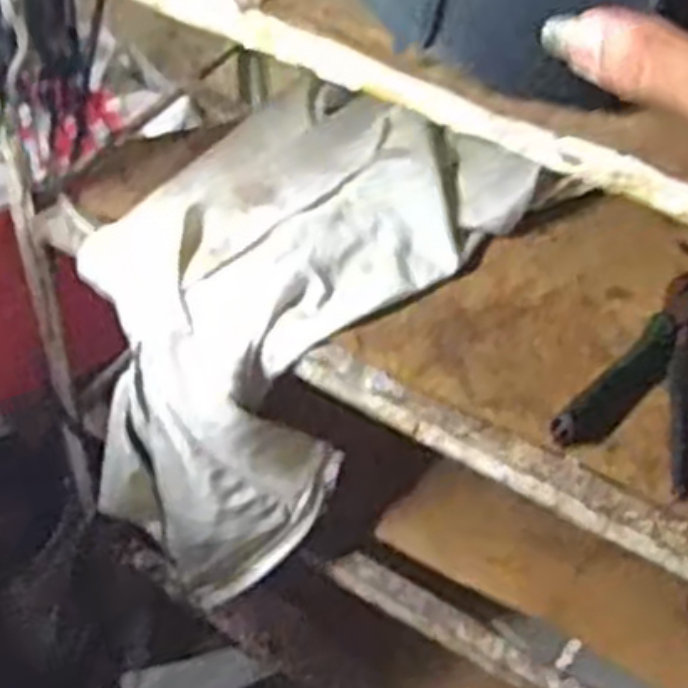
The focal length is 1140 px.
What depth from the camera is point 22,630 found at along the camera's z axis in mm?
989

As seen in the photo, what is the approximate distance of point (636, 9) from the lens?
37.1cm

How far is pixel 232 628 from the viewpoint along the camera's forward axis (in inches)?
41.04

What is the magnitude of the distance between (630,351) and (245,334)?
9.00 inches

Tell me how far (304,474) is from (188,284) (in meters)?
0.165

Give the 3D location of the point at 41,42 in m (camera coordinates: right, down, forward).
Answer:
(-0.195, -0.193, 0.728)

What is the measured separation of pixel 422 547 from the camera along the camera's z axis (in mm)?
851

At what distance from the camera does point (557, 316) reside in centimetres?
71.1

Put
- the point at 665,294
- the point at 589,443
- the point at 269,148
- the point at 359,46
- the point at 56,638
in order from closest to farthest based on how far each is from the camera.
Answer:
1. the point at 359,46
2. the point at 589,443
3. the point at 665,294
4. the point at 269,148
5. the point at 56,638

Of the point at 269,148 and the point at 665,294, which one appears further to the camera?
the point at 269,148

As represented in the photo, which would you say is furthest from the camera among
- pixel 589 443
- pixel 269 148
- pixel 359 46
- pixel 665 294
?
pixel 269 148

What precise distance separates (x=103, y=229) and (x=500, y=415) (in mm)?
283

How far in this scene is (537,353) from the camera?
27.05 inches

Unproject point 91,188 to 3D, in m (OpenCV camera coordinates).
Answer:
(-0.172, -0.106, 0.770)

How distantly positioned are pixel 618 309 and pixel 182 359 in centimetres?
27.2

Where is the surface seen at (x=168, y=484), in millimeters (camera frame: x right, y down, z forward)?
(-118, 94, 757)

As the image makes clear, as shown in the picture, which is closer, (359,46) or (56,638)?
(359,46)

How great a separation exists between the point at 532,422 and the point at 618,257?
0.159 metres

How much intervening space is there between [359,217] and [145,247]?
0.462 ft

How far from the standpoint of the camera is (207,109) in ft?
3.091

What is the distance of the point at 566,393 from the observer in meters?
0.663

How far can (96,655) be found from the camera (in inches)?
41.05
